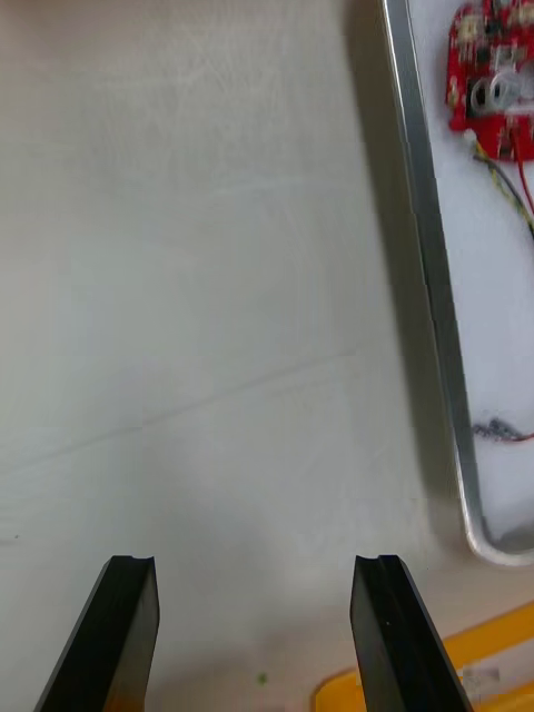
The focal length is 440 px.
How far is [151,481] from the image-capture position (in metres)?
0.233

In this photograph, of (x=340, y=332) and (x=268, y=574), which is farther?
(x=268, y=574)

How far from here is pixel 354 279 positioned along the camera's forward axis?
8.98 inches

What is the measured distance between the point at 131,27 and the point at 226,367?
158mm

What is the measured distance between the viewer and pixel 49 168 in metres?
0.192

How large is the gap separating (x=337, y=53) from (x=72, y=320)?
0.177 m

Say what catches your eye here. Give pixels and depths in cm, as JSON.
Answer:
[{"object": "red circuit board", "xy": [490, 68], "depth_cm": 21.3}]

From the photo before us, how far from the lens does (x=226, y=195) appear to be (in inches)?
8.15

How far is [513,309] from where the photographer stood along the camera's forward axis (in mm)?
251

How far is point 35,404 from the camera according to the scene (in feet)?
0.703

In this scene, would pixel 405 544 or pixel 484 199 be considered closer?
pixel 484 199

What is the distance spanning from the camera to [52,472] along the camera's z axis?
0.223 metres

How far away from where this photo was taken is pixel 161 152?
198 mm

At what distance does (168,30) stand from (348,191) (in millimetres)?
108

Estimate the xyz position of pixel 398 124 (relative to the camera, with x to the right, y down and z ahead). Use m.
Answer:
(0.064, -0.105, 0.198)

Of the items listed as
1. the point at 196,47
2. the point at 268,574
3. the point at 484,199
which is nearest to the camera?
the point at 196,47

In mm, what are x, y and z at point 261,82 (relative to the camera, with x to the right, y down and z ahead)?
(2, -125, 200)

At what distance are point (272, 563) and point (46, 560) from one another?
12.4 centimetres
